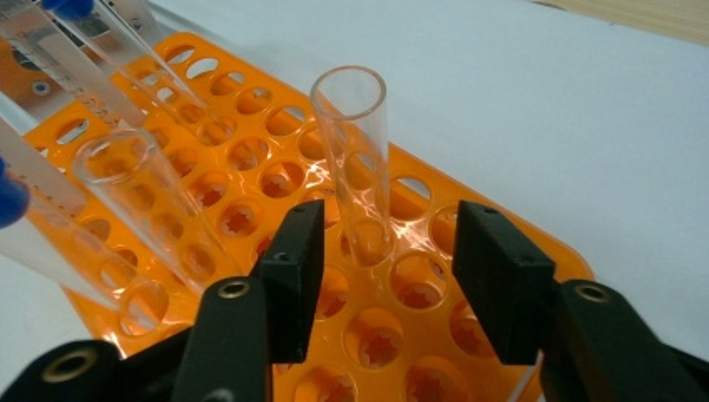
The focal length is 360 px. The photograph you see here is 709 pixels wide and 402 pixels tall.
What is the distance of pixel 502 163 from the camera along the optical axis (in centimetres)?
19.0

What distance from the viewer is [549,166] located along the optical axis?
18.5 centimetres

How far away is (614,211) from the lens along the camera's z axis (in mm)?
167

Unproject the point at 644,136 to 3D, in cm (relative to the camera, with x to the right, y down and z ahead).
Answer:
(15.0, -3.4, 18.5)

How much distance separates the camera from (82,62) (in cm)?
14.8

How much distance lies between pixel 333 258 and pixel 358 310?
20 millimetres

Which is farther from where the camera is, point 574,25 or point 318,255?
point 574,25

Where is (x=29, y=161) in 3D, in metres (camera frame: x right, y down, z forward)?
(-0.117, -0.015, 0.130)

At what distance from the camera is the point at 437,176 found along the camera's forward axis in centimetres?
13.5

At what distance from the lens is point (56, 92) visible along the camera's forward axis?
0.750 ft

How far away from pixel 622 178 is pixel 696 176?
3.1cm

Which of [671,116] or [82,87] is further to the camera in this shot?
[671,116]

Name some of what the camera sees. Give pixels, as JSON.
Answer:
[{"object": "uncapped clear tube", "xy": [355, 163]}]

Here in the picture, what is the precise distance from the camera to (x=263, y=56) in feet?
0.882

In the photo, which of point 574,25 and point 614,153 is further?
point 574,25

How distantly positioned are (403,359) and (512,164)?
126 mm

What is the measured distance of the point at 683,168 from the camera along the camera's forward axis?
6.80 inches

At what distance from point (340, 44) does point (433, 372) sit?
0.230m
